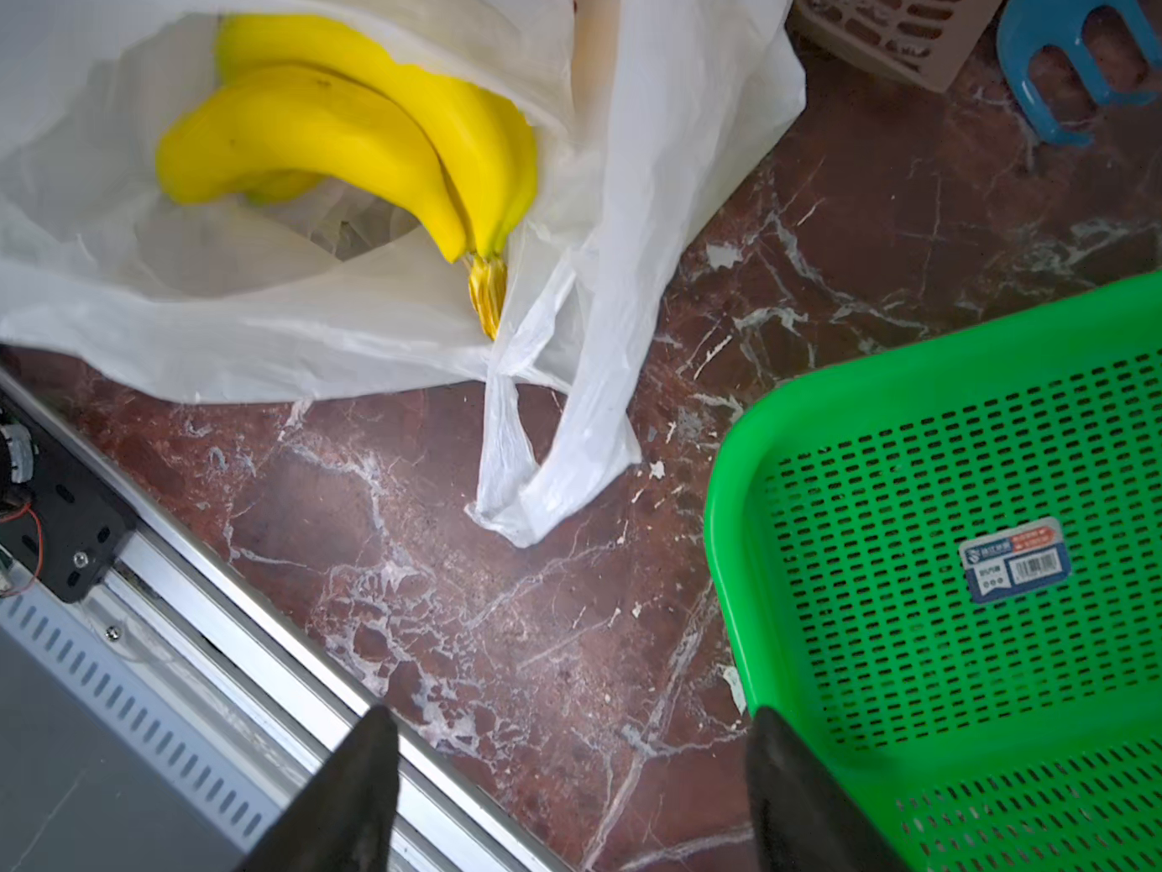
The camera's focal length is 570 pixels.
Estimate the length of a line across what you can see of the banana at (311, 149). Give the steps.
True span ~ 11.4 cm
Endpoints: (178, 121), (444, 178)
Span in the image = sqrt((444 - 178)**2 + (178 - 121)**2) = 272 px
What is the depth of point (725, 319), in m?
0.334
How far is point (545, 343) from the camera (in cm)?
25.1
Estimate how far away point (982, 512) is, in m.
0.324
